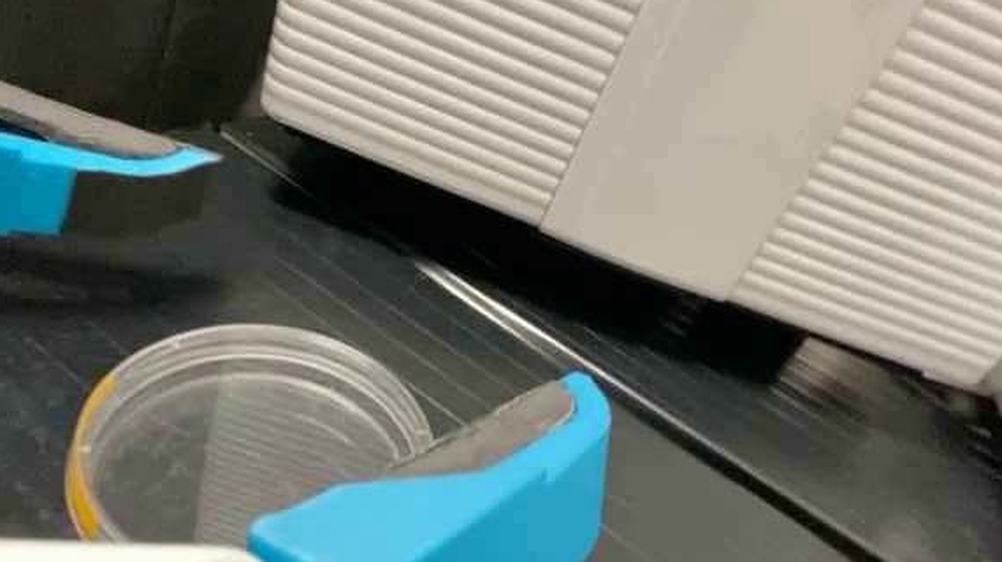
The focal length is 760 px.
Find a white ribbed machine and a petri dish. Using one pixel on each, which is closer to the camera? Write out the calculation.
White ribbed machine: pixel (770, 92), depth: about 27.7 cm
Petri dish: pixel (227, 422), depth: about 23.5 cm
Compare the depths: 23.5 < 27.7
Closer to the camera: petri dish
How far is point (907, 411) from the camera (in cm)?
38.7
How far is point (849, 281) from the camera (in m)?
0.315
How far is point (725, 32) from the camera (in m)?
0.269
